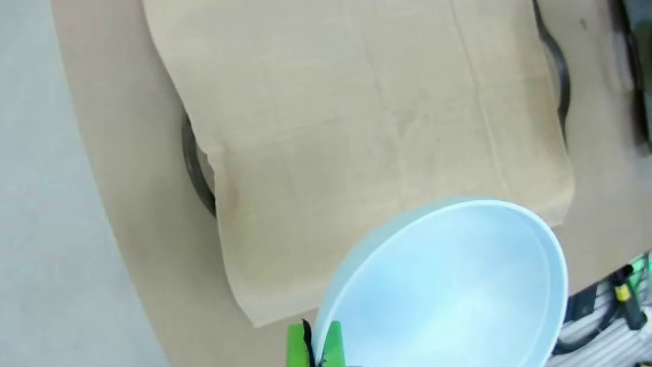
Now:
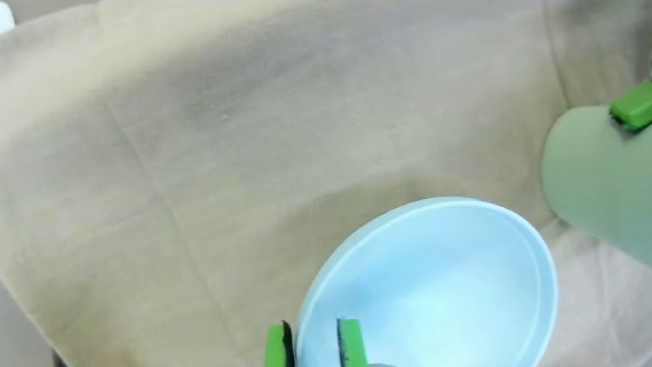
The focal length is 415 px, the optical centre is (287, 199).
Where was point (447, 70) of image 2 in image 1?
[383, 11]
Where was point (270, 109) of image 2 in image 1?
[302, 15]
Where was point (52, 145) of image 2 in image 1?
[203, 15]
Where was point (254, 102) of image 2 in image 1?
[295, 11]
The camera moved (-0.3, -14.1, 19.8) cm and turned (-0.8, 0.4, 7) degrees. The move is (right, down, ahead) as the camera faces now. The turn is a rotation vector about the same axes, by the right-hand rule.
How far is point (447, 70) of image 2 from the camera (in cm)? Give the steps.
In image 1: (383, 11)
Lens distortion: too large to triangulate
Depth by eye ≈ 17.0 cm
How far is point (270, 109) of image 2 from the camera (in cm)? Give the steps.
In image 1: (302, 15)
Lens distortion: too large to triangulate
Depth by eye ≈ 15.9 cm
